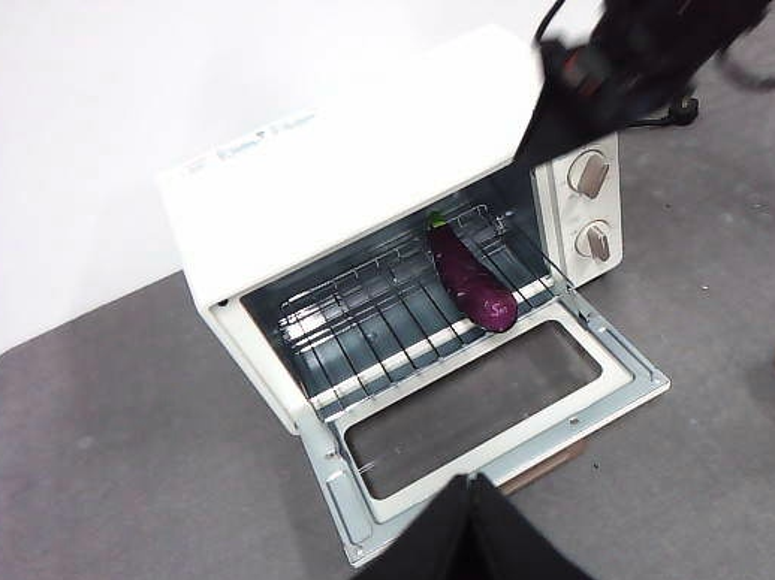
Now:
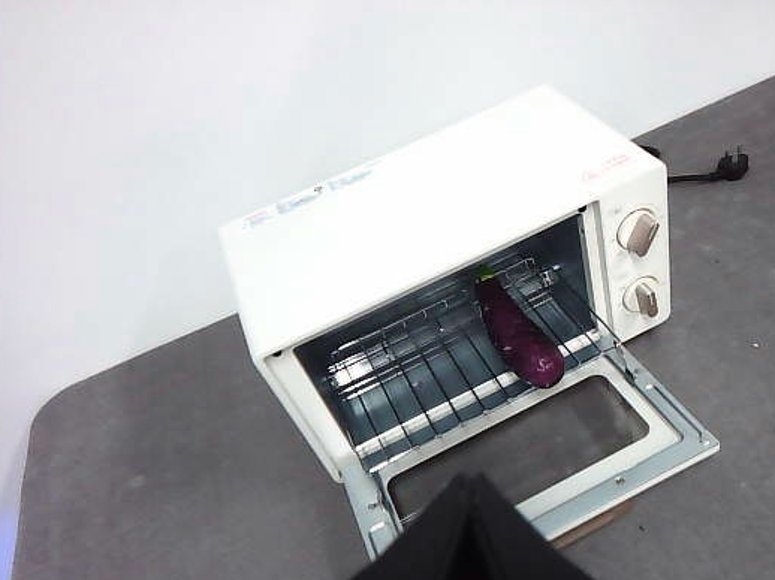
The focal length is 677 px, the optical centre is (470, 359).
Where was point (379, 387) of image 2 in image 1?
[333, 339]
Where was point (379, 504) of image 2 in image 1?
[336, 454]
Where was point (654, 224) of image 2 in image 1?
[604, 165]
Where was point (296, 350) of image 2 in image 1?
[244, 300]
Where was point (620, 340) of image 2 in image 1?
[573, 284]
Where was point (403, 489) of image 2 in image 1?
[360, 439]
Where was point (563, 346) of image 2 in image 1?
[517, 292]
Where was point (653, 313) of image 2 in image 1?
[604, 257]
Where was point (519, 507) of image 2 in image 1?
[476, 450]
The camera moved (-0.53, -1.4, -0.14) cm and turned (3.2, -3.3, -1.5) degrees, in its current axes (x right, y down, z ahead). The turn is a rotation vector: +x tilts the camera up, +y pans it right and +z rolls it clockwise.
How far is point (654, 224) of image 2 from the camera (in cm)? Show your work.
Same point in image 1: (604, 165)
Lens distortion: small
With the camera's turn undone = (604, 165) rotated by (-3.2, 3.3, 1.5) degrees = (647, 207)
Disparity in y = 207 - 224 = -17 px
Pixels from centre = 207 - 359 = -152 px
Depth = (focal length * move down - pixels from centre * move ahead) / disparity = (677 * (-1.4) - (-152) * (-0.14)) / (-17) = (-947.8 - 21.28) / (-17) = -969.08 / (-17) = 57.0 cm
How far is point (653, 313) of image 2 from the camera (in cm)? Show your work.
Same point in image 1: (604, 257)
Lens distortion: small
With the camera's turn undone = (604, 257) rotated by (-3.2, 3.3, 1.5) degrees = (646, 298)
Disparity in y = 298 - 313 = -15 px
Pixels from centre = 298 - 359 = -61 px
Depth = (focal length * move down - pixels from centre * move ahead) / disparity = (677 * (-1.4) - (-61) * (-0.14)) / (-15) = (-947.8 - 8.54) / (-15) = -956.34 / (-15) = 63.8 cm
